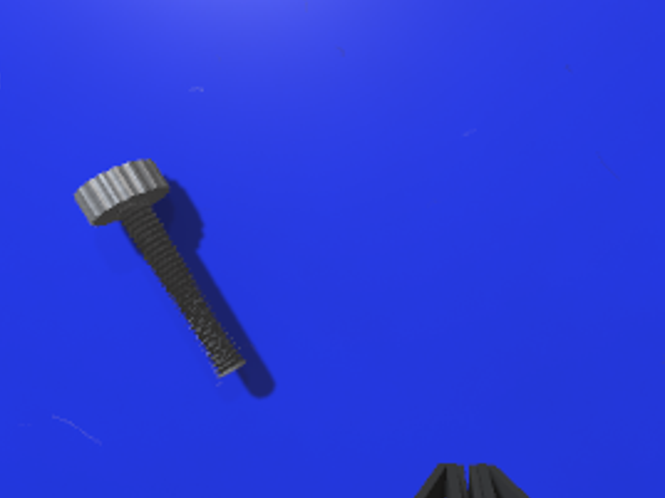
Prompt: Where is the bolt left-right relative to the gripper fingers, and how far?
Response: Left 0.072 m.

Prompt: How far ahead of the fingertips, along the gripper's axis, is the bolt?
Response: 0.053 m.

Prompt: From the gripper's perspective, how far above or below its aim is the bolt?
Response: Up 0.037 m.

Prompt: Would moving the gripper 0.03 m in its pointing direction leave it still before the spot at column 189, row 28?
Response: Yes.

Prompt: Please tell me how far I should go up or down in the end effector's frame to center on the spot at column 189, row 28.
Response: Up 0.075 m.

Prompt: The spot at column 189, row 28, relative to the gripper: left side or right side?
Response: Left.

